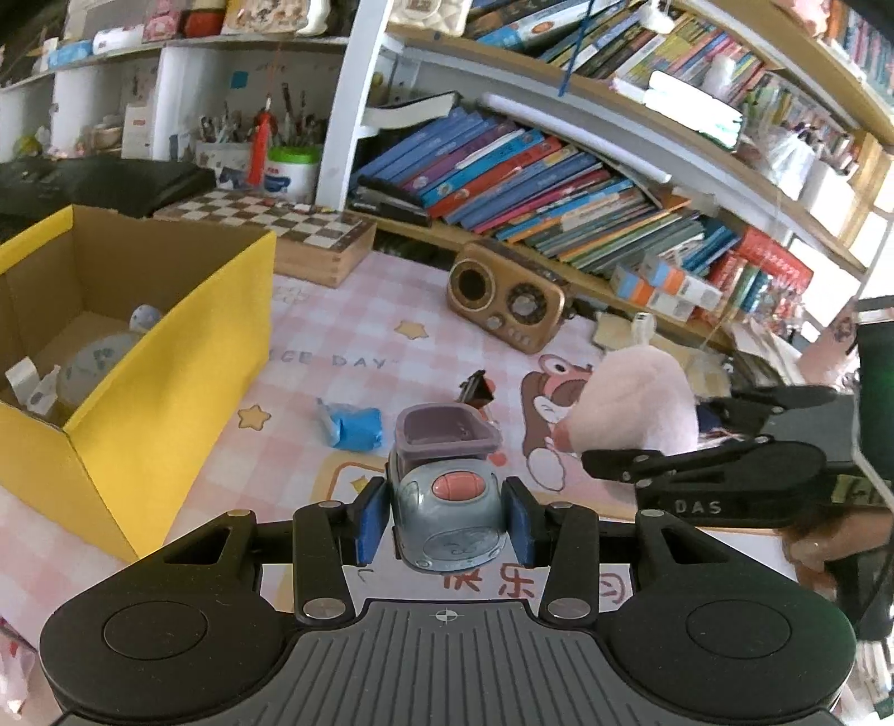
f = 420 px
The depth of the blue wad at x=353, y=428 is 28 centimetres.
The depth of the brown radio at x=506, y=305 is 45 centimetres.
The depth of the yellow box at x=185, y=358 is 19 centimetres.
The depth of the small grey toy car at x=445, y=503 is 12 centimetres.
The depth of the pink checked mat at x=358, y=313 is 43 centimetres.
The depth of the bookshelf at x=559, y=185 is 57 centimetres.
